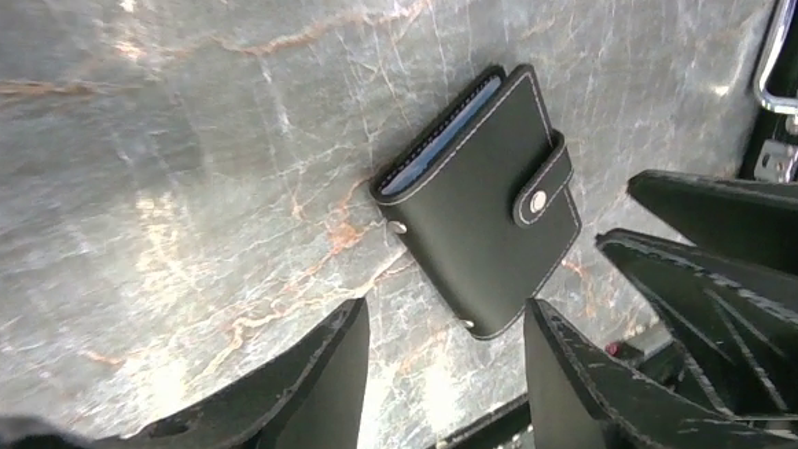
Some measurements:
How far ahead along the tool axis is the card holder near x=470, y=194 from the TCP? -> 7.6cm
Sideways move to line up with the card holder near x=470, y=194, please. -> 0.9cm to the right
